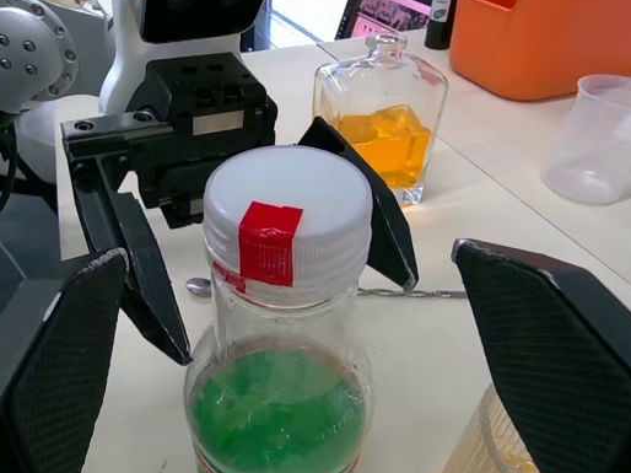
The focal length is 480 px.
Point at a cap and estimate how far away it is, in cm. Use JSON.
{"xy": [270, 240], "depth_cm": 8.5}
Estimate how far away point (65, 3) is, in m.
0.230
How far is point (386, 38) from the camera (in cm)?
36.1
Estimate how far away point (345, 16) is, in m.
1.151
